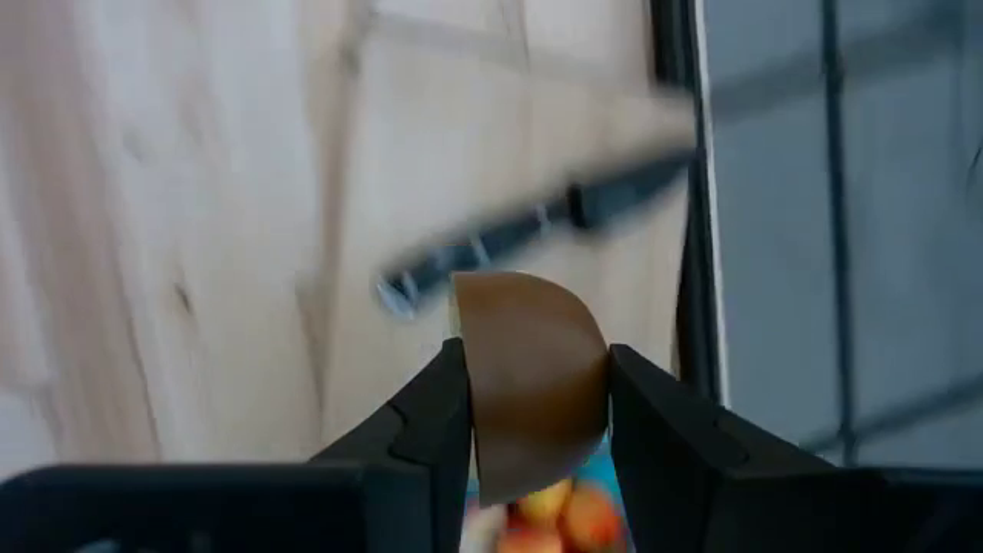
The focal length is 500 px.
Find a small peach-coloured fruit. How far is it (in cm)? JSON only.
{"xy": [541, 506], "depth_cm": 23.4}
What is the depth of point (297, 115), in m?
0.262
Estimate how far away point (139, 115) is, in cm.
23.6
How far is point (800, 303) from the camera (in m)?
1.530
